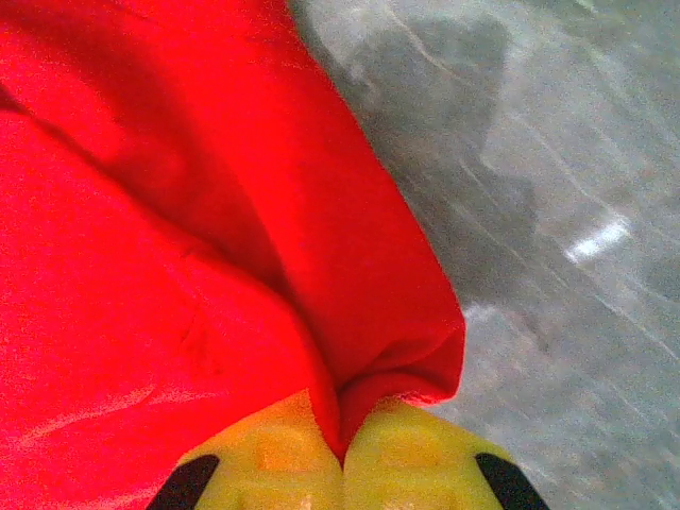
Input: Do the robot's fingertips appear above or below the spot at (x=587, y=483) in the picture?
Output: The robot's fingertips appear above the spot at (x=587, y=483) in the picture.
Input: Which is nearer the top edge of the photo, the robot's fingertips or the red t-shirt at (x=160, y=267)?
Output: The red t-shirt at (x=160, y=267) is nearer the top of the photo than the robot's fingertips.
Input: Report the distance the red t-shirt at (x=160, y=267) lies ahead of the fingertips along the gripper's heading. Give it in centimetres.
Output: The red t-shirt at (x=160, y=267) is 1.9 centimetres ahead.
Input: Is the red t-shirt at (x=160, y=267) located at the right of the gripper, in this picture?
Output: no
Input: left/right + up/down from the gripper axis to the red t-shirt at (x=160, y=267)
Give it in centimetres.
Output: Go 4.5 centimetres left and 2.5 centimetres up.
